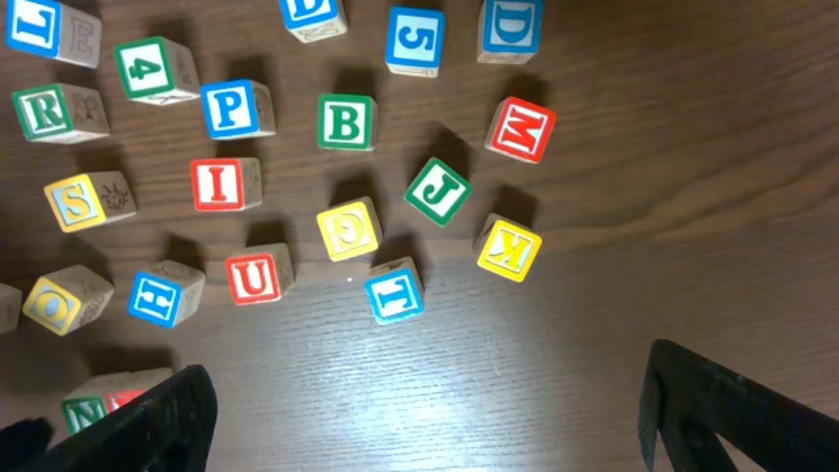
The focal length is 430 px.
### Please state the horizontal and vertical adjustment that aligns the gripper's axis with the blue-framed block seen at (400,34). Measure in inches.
left by 0.4 in and up by 2.9 in

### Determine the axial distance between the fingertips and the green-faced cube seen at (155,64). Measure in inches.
7.2 in

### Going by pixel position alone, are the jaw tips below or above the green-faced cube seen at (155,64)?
below

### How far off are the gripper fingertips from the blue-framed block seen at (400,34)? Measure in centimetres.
19.9 cm

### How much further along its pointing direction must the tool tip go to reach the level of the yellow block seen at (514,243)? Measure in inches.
6.1 in

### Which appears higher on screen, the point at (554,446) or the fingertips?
the fingertips

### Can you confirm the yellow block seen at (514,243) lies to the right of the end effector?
yes

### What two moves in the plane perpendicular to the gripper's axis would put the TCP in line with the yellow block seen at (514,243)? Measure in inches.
right by 2.3 in and down by 1.5 in

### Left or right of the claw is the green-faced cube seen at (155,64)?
left

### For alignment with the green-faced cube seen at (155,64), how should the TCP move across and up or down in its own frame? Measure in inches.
left by 5.9 in and up by 2.3 in

